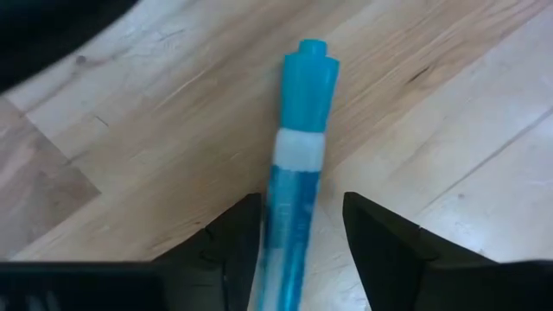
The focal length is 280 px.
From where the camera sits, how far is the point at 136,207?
0.087m

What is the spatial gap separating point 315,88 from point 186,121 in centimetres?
4.0

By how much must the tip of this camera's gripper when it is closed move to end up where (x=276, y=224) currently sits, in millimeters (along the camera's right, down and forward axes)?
(-11, 2, -19)

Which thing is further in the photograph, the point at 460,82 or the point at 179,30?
the point at 460,82

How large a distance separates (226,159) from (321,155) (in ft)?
0.099

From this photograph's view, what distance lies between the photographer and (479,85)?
100 millimetres

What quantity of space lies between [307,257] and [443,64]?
8.4 centimetres

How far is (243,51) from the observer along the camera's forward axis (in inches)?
3.23

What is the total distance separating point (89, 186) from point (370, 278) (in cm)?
8.8

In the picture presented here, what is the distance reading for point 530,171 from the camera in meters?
0.115

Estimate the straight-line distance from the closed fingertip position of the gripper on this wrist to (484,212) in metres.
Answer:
0.076

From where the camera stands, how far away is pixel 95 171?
0.082 meters

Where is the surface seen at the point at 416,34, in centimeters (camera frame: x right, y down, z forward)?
(4.5, -4.1, 9.1)

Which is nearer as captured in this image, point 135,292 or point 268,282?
point 135,292

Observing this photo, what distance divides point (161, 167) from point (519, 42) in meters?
0.131

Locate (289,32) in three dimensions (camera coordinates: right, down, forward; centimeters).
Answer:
(0.3, -3.8, 8.3)

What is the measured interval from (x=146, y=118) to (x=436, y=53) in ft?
0.315

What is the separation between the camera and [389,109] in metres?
0.096

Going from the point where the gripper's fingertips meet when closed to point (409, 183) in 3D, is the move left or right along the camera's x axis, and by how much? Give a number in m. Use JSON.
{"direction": "right", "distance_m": 0.039}

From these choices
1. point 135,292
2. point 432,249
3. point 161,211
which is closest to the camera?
point 135,292

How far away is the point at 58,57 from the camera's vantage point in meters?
0.073

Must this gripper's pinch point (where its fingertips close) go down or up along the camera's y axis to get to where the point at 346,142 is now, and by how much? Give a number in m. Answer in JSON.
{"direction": "up", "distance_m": 0.025}

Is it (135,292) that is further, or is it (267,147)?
(267,147)

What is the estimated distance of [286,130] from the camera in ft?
0.278

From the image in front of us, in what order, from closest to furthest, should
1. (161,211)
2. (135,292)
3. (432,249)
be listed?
(135,292) → (432,249) → (161,211)

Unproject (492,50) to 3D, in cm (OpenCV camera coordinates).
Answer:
(7.6, -3.8, 9.8)

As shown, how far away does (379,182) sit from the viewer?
102 millimetres
